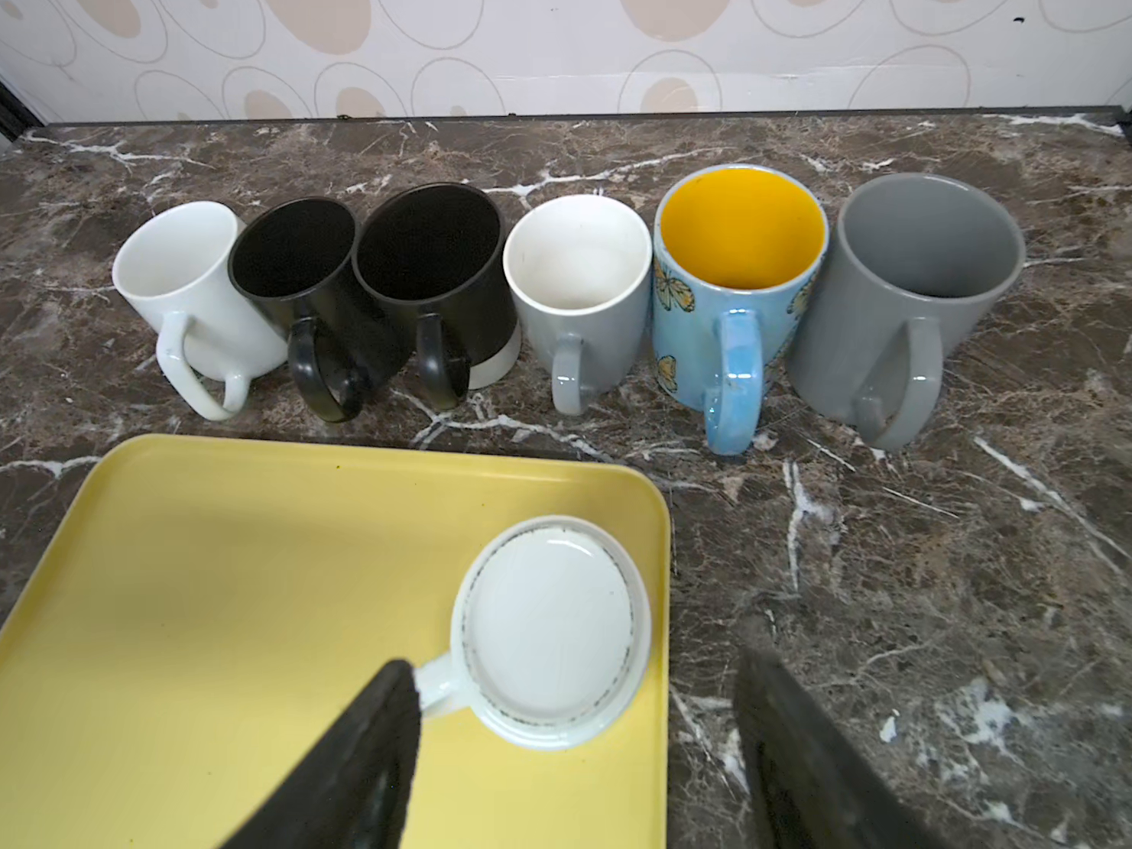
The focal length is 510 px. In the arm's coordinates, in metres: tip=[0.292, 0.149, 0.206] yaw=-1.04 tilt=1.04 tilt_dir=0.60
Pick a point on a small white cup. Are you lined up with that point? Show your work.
Small white cup: pixel (546, 655)
Going straight down, the gripper lands at: (609, 707)
Gap right in the image ≈ -0.023 m
Gap up in the image ≈ 0.017 m
Image right, in the arm's axes = (cos(yaw), sin(yaw)) = (cos(-1.04), sin(-1.04)) = (0.506, -0.862)
Image up, in the arm's axes = (-sin(yaw), cos(yaw)) = (0.862, 0.506)
Move = gap right × image right + gap up × image up = -0.023 × (0.506, -0.862) + 0.017 × (0.862, 0.506) = (0.003, 0.028) m
Goal = tip + move = (0.292, 0.149) + (0.003, 0.028) = (0.295, 0.177) m
Length of the move = √(0.003² + 0.028²) = 0.028 m
Lined up (within 0.02 m)? 0.028 ≥ 0.02, so no
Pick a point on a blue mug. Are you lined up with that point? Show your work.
Blue mug: pixel (741, 231)
Going straight down, the gripper lands at: (609, 707)
Gap right in the image ≈ 0.085 m
Gap up in the image ≈ 0.222 m
Image right, in the arm's axes = (cos(yaw), sin(yaw)) = (cos(-1.04), sin(-1.04)) = (0.506, -0.862)
Image up, in the arm's axes = (-sin(yaw), cos(yaw)) = (0.862, 0.506)
Move = gap right × image right + gap up × image up = 0.085 × (0.506, -0.862) + 0.222 × (0.862, 0.506) = (0.234, 0.039) m
Goal = tip + move = (0.292, 0.149) + (0.234, 0.039) = (0.526, 0.188) m
Length of the move = √(0.234² + 0.039²) = 0.237 m
Lined up (within 0.02 m)? 0.237 ≥ 0.02, so no
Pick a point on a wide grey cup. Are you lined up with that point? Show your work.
Wide grey cup: pixel (924, 257)
Going straight down, the gripper lands at: (609, 707)
Gap right in the image ≈ 0.183 m
Gap up in the image ≈ 0.201 m
Image right, in the arm's axes = (cos(yaw), sin(yaw)) = (cos(-1.04), sin(-1.04)) = (0.506, -0.862)
Image up, in the arm's axes = (-sin(yaw), cos(yaw)) = (0.862, 0.506)
Move = gap right × image right + gap up × image up = 0.183 × (0.506, -0.862) + 0.201 × (0.862, 0.506) = (0.266, -0.056) m
Goal = tip + move = (0.292, 0.149) + (0.266, -0.056) = (0.558, 0.093) m
Length of the move = √(0.266² + (-0.056)²) = 0.272 m
Lined up (within 0.02 m)? 0.272 ≥ 0.02, so no
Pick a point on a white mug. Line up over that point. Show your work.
White mug: pixel (170, 270)
Going straight down, the gripper lands at: (609, 707)
Gap right in the image ≈ -0.293 m
Gap up in the image ≈ 0.247 m
Image right, in the arm's axes = (cos(yaw), sin(yaw)) = (cos(-1.04), sin(-1.04)) = (0.506, -0.862)
Image up, in the arm's axes = (-sin(yaw), cos(yaw)) = (0.862, 0.506)
Move = gap right × image right + gap up × image up = -0.293 × (0.506, -0.862) + 0.247 × (0.862, 0.506) = (0.065, 0.378) m
Goal = tip + move = (0.292, 0.149) + (0.065, 0.378) = (0.357, 0.527) m
Length of the move = √(0.065² + 0.378²) = 0.384 m
Already lined up (within 0.02 m)? 0.384 ≥ 0.02, so no
